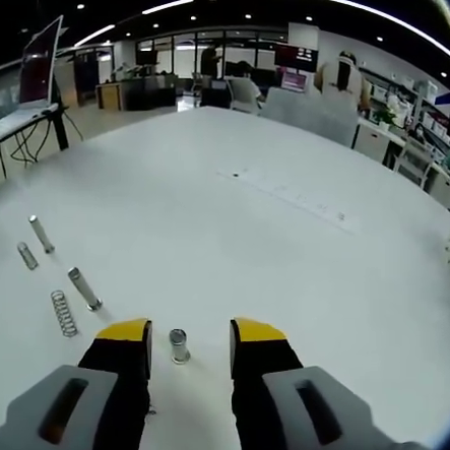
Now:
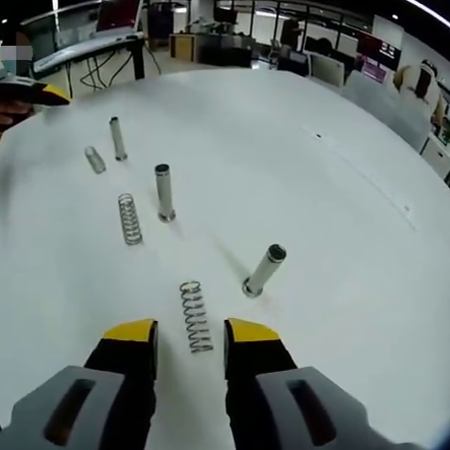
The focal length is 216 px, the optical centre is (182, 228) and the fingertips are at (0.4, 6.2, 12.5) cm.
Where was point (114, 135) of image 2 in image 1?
[38, 233]
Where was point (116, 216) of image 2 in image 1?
[52, 312]
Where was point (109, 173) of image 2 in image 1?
[41, 268]
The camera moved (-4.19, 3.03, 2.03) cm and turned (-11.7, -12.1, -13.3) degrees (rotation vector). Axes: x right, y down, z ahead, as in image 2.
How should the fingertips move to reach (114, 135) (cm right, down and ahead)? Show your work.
Same point in image 1: (38, 233)
Lens distortion: too large to triangulate
Depth ≈ 23.4 cm
Right of the camera ≈ -8.2 cm
Down from the camera ≈ -11.2 cm
From the fingertips = (right, down, depth) − fingertips = (-8.2, -11.2, 23.4) − (0.4, 6.2, 12.5) = (-8.6, -17.4, 10.9) cm
Between the fingers? no
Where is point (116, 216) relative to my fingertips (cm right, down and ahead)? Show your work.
Same point in image 1: (52, 312)
Lens distortion: too large to triangulate
Depth ≈ 20.6 cm
Right of the camera ≈ -6.6 cm
Down from the camera ≈ -1.1 cm
From the fingertips = (right, down, depth) − fingertips = (-6.6, -1.1, 20.6) − (0.4, 6.2, 12.5) = (-7.0, -7.3, 8.1) cm
Between the fingers? no
